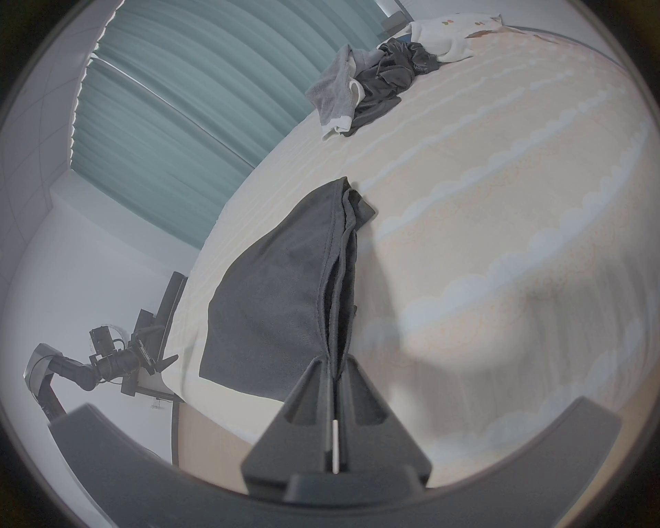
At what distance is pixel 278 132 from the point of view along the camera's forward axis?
129.7 cm

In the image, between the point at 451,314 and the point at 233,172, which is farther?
the point at 233,172

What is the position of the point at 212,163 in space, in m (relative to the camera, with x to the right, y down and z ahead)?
(-1.149, -0.989, 1.411)

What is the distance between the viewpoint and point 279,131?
1290 mm

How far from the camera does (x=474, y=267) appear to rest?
0.086m

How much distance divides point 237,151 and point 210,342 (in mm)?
1749

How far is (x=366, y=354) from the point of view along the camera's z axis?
0.107m

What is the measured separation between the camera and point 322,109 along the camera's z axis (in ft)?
1.130

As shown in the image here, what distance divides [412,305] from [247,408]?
19.8 cm

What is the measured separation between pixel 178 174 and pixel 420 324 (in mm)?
2323

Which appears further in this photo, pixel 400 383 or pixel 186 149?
pixel 186 149

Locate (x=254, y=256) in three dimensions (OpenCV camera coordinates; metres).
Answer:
(-0.113, -0.012, 0.255)

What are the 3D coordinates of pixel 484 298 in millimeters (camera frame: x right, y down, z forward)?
(82, 18, 76)

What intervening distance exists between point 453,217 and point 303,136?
712mm

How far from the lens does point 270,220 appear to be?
0.343 metres

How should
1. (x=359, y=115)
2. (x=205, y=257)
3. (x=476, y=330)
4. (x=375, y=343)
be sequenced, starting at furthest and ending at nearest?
(x=205, y=257)
(x=359, y=115)
(x=375, y=343)
(x=476, y=330)

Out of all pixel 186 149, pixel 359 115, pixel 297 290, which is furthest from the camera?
pixel 186 149

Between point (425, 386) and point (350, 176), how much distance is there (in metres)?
0.233

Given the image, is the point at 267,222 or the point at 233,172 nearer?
the point at 267,222

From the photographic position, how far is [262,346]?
0.162 m

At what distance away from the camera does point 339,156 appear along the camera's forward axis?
0.273m

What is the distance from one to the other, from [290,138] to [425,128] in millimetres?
885

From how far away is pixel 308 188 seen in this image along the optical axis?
0.941 ft
